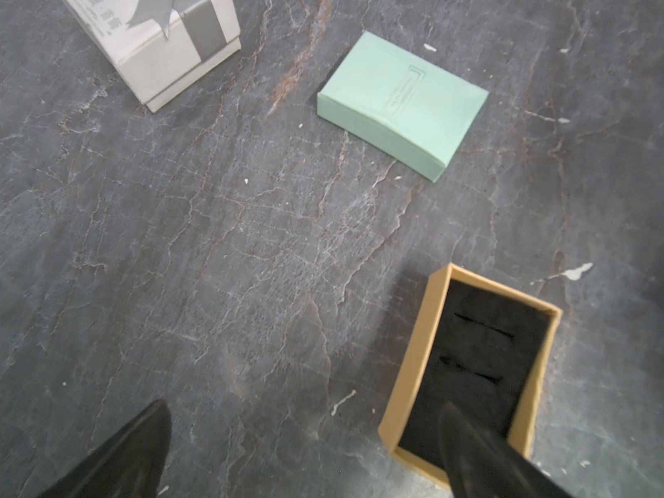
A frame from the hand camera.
<question>Farther one, the white gift box at [169, 56] or the spot at pixel [123, 455]? Reply in plain English.</question>
<answer>For the white gift box at [169, 56] versus the spot at pixel [123, 455], the deeper object is the white gift box at [169, 56].</answer>
<question>Along the optical axis, what's the offset from the spot at pixel [622, 386] to the spot at pixel [310, 71]? Reply in plain English.</question>
<answer>Compared with the spot at pixel [622, 386], the spot at pixel [310, 71] is farther from the lens by 1.5 inches.</answer>
<question>What is the distance between the camera and the spot at pixel [501, 127]? Reply in plain English.</question>
<answer>The camera is separated from the spot at pixel [501, 127] by 6.9 inches.</answer>
<question>The white gift box at [169, 56] and the spot at pixel [86, 84]: distance? Reply in plain English.</question>
<answer>The white gift box at [169, 56] and the spot at pixel [86, 84] sit about 2.9 inches from each other.</answer>
